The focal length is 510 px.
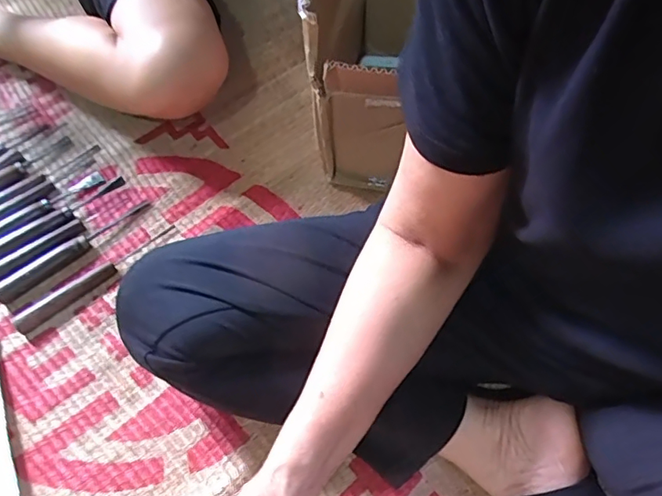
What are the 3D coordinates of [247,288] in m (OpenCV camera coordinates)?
(-0.068, 0.033, 0.415)

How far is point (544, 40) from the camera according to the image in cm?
20.4

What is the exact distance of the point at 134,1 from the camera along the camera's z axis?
22.25 inches

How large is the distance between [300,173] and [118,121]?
24.3cm

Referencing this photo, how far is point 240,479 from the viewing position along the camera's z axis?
457mm

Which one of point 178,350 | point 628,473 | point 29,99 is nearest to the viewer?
point 628,473

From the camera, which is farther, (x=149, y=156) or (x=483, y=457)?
(x=149, y=156)

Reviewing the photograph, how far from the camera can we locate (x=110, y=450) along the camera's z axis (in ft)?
1.560

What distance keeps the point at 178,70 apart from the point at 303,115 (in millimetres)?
175

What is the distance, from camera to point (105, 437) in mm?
481

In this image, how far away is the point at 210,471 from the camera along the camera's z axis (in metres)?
0.470

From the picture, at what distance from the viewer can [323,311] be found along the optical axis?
0.410m

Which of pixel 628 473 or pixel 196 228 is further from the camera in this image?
pixel 196 228

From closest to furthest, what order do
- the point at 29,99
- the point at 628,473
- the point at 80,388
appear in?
the point at 628,473
the point at 80,388
the point at 29,99

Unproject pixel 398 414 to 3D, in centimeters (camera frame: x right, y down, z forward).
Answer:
(5.8, 14.5, 44.5)

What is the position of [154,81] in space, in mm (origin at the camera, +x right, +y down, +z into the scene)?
(-193, -182, 561)

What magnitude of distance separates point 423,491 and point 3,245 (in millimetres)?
505

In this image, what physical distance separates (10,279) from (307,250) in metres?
0.341

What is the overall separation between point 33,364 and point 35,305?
0.202 feet

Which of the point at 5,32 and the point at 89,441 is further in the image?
the point at 5,32

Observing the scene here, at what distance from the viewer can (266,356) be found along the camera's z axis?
1.365 feet

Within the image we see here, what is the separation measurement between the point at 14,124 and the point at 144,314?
0.403 m

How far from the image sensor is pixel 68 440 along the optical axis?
0.475 meters
